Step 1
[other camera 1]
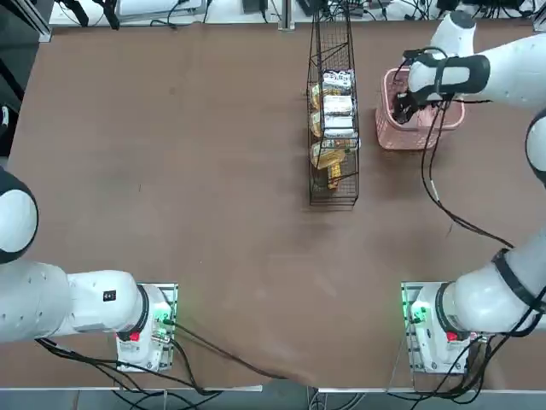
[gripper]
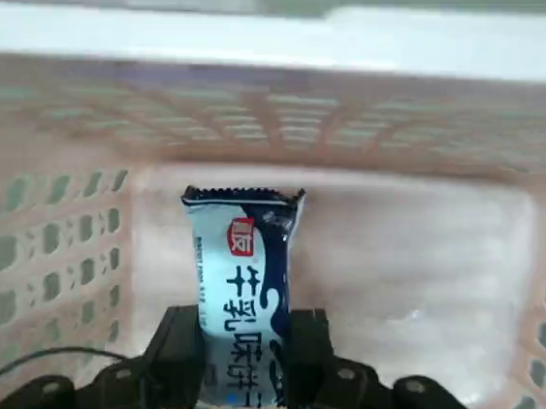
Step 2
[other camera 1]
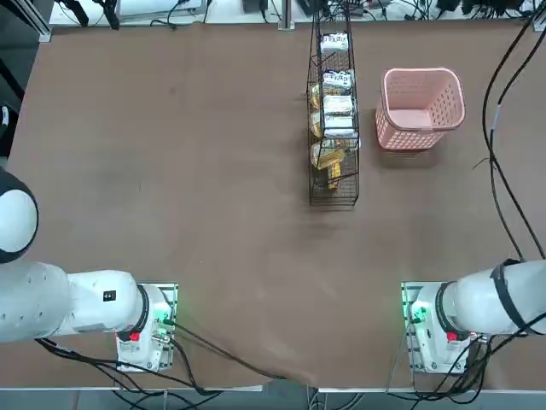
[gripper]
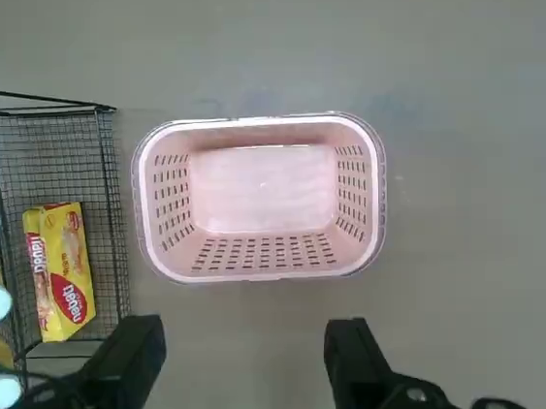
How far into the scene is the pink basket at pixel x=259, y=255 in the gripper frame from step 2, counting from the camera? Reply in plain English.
The depth is 536 mm.
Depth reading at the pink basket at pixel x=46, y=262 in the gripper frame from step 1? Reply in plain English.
Somewhere near 159 mm.
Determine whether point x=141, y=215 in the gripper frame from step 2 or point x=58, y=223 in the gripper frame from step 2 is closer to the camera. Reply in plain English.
Point x=141, y=215 in the gripper frame from step 2 sits closer.
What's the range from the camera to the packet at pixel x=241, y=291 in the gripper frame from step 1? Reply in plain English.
Estimated at 121 mm.
